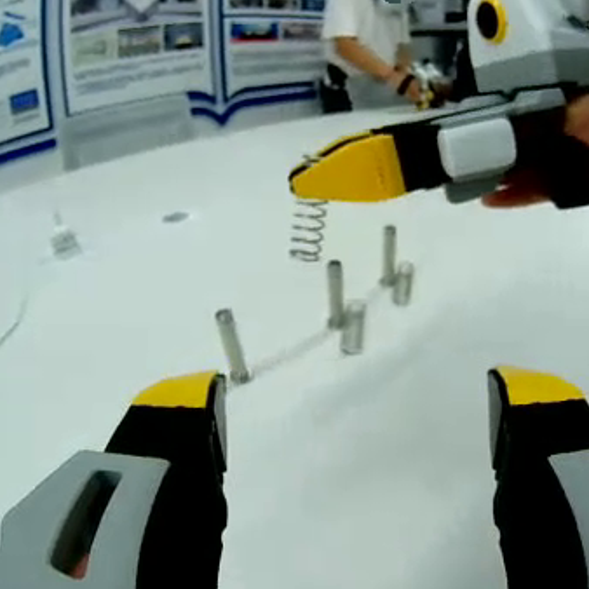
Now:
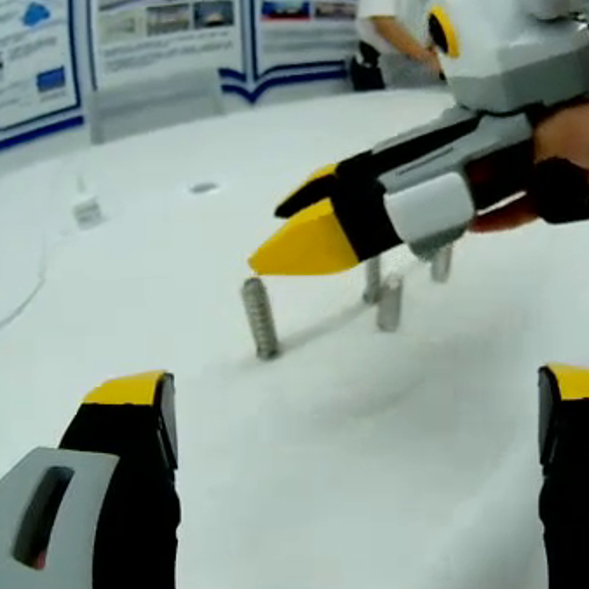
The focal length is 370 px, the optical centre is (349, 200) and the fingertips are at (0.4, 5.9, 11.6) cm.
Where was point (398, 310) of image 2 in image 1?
[361, 334]
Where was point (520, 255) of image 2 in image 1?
[480, 278]
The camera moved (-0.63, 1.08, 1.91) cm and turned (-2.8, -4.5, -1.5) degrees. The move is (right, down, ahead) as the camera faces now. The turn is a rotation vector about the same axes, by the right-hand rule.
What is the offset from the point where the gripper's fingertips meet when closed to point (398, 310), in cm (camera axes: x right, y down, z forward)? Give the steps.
In image 1: (361, 334)
Lens distortion: too large to triangulate
Depth by eye ≈ 25.6 cm
Right of the camera ≈ 3.5 cm
Down from the camera ≈ 7.9 cm
Offset = (right, down, depth) − fingertips = (3.5, 7.9, 25.6) − (0.4, 5.9, 11.6) = (3.1, 2.0, 14.0) cm
Would the fingertips close on that exact spot? no
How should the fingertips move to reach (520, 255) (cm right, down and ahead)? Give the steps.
In image 1: (480, 278)
Lens distortion: too large to triangulate
Depth by eye ≈ 32.2 cm
Right of the camera ≈ 16.1 cm
Down from the camera ≈ 5.2 cm
Offset = (right, down, depth) − fingertips = (16.1, 5.2, 32.2) − (0.4, 5.9, 11.6) = (15.7, -0.7, 20.6) cm
Would the fingertips close on that exact spot? no
